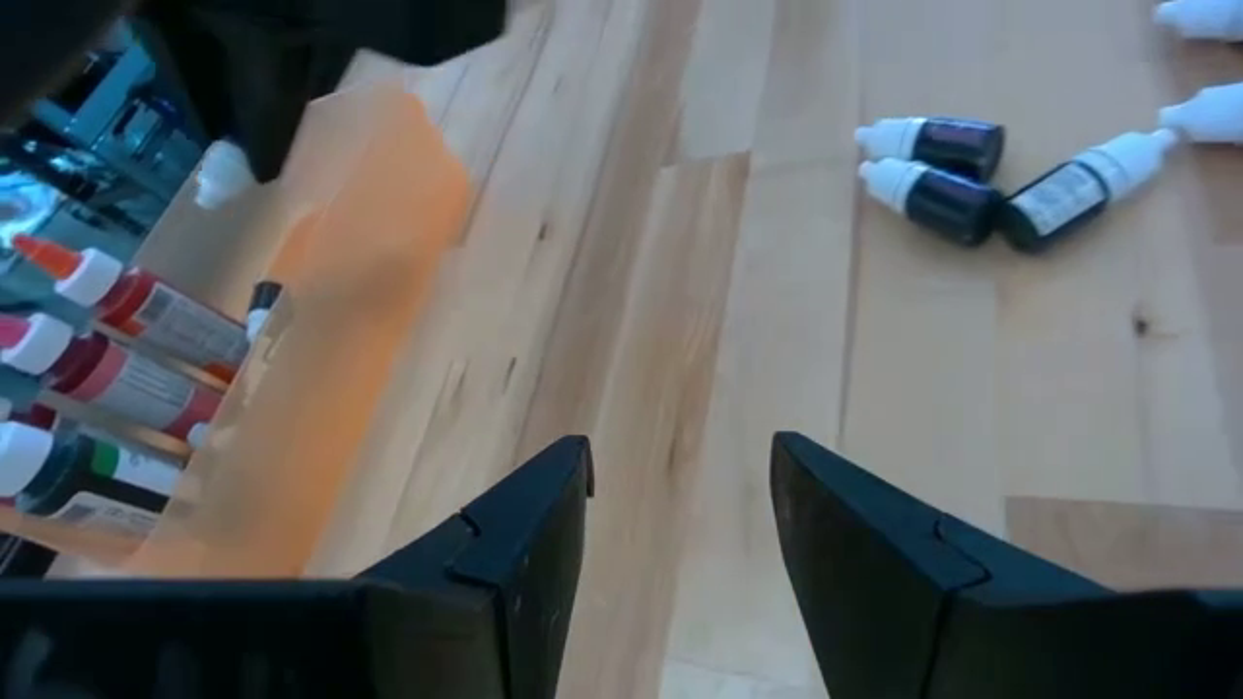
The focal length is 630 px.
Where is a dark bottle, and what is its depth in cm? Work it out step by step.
Location: (956, 144)
Opposite edges: (860, 127), (1001, 155)
Size in pixels = sqrt((1001 - 860)**2 + (155 - 127)**2) = 144 px
Actual size ~ 5.0 cm
Depth = focal length * actual size / size in pixels = 630 * 5.0 / 144 = 21.9 cm
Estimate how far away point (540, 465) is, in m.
0.091
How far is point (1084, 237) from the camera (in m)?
0.185
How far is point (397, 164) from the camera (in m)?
0.309
